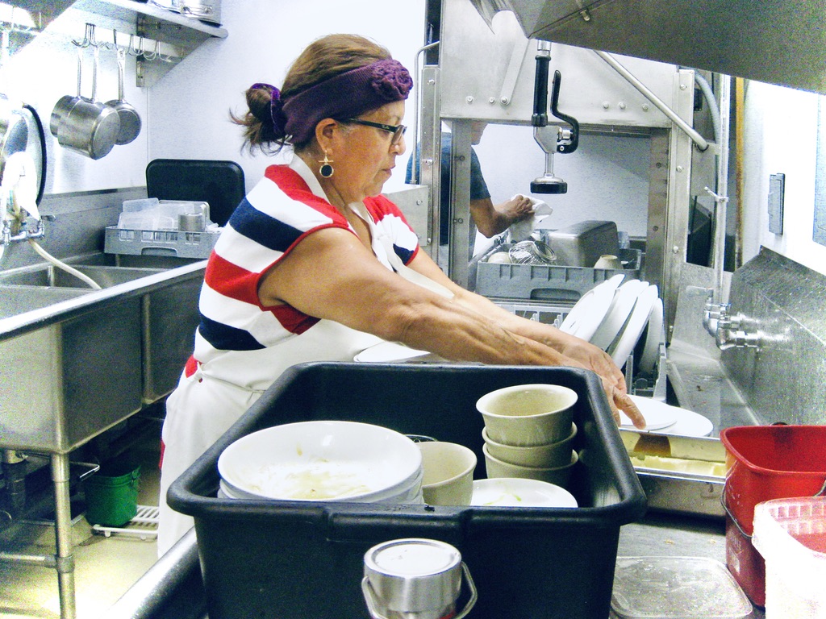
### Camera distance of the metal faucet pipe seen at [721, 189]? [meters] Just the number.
2.79

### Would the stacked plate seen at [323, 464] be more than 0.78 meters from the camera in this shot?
Yes

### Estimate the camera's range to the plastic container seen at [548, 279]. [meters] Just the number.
2.94

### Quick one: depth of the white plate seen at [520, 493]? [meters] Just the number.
1.65

